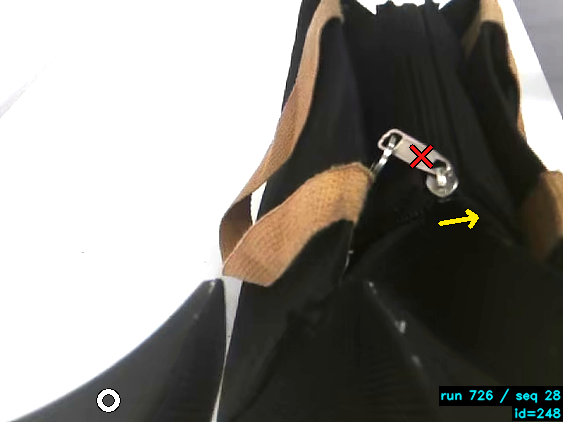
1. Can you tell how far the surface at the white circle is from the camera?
0.066 metres
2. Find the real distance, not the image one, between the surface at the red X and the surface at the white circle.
0.105 metres
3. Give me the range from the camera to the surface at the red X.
0.132 metres
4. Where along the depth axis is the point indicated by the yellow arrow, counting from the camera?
0.125 metres
